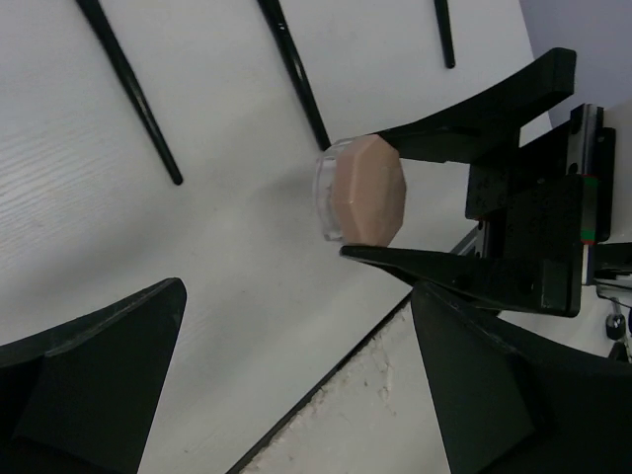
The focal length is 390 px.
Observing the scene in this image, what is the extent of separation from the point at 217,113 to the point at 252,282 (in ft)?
0.47

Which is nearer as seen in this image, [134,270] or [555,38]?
[134,270]

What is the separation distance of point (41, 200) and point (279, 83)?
0.21 m

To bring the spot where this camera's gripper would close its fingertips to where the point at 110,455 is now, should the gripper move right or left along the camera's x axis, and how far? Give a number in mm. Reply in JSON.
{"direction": "left", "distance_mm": 45}

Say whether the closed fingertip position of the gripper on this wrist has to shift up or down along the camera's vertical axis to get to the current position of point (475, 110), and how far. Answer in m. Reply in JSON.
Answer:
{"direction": "up", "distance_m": 0.086}

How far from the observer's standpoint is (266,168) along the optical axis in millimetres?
334

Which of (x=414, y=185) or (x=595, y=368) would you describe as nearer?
(x=595, y=368)

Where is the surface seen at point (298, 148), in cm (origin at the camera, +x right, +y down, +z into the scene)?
(-1.2, -8.6, 35.3)

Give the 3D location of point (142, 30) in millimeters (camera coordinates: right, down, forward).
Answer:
(-122, -154, 275)

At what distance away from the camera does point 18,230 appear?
0.24m

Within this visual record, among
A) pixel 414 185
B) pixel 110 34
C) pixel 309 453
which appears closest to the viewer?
pixel 110 34

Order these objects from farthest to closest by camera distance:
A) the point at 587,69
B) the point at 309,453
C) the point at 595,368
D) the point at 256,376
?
the point at 587,69, the point at 309,453, the point at 256,376, the point at 595,368

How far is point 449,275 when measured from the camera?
19.2cm

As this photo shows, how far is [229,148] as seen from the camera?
0.32 meters

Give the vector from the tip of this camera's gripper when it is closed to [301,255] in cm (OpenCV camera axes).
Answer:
(-0.4, -0.6, 20.7)

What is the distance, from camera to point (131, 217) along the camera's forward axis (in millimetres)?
274

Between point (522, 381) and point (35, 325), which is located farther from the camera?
point (35, 325)

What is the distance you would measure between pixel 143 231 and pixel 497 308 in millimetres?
234

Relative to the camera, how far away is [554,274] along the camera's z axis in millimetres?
153

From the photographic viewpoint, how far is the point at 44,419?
7.3 centimetres

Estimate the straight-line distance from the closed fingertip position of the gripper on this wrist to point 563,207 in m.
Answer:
0.12

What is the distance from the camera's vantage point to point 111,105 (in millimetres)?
265

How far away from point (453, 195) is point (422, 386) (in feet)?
0.78

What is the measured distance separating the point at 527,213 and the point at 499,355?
13.1 centimetres

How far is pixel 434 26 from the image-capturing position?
1.513 ft

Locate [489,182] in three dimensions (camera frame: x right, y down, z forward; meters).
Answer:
(0.105, -0.036, 0.228)

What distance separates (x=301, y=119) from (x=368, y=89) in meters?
0.10
